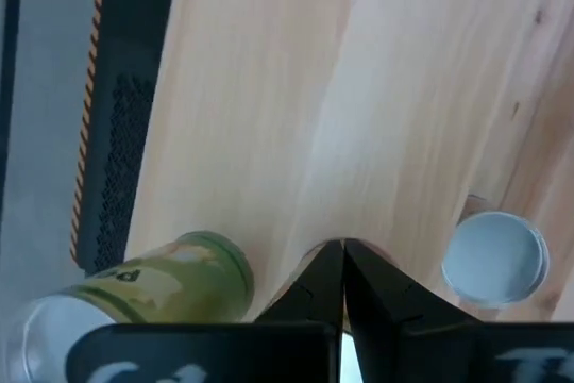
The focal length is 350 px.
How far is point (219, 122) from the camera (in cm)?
20.7
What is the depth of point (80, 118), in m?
1.35
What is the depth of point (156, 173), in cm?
21.9
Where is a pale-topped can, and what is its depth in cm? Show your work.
Pixel: (496, 256)
Opposite edges: (477, 303), (517, 216)
Span in pixels = sqrt((517 - 477)^2 + (303 - 216)^2) = 96 px
Real span ≈ 6.5 cm
Depth = focal length * real span / span in pixels = 350 * 6.5 / 96 = 23.7 cm
